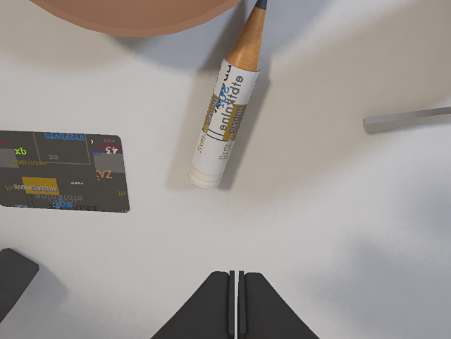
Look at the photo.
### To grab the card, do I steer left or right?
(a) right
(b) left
b

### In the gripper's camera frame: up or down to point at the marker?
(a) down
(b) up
b

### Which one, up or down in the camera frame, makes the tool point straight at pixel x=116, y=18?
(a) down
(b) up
b

